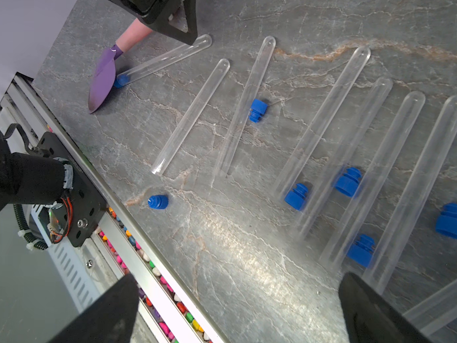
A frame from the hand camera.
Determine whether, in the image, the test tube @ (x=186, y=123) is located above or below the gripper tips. Above
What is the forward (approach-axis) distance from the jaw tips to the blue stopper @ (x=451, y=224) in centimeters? 5.8 cm
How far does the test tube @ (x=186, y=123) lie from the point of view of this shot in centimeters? 26.8 cm
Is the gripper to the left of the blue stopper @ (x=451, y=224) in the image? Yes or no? Yes
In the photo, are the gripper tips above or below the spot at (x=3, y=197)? Below
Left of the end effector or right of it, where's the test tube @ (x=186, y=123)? Left
